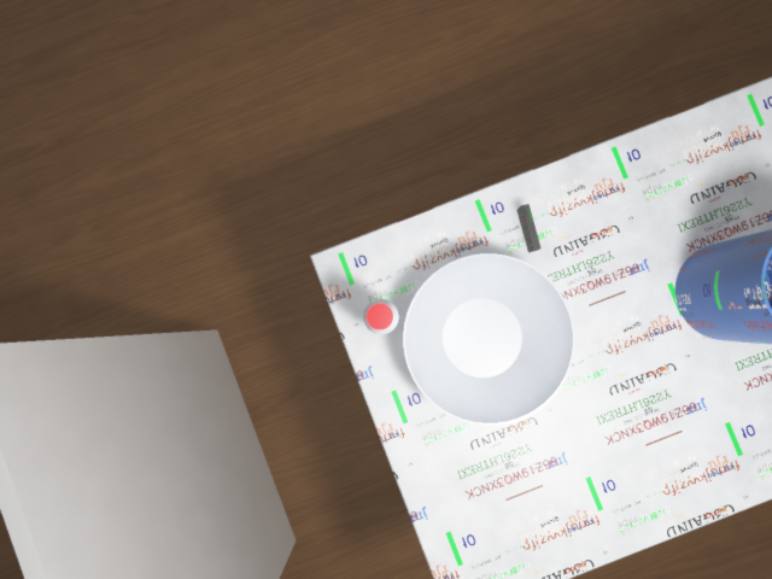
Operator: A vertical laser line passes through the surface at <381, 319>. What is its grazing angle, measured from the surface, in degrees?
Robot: 90
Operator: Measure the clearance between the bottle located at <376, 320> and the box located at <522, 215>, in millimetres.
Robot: 193
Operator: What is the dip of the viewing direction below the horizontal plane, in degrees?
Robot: 87
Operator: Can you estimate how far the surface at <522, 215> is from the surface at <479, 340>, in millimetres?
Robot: 174
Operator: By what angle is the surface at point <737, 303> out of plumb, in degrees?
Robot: 0
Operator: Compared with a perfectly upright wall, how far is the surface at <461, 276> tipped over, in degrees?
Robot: 42
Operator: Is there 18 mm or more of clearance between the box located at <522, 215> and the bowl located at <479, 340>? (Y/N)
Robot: Y
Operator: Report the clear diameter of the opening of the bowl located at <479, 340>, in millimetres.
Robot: 206
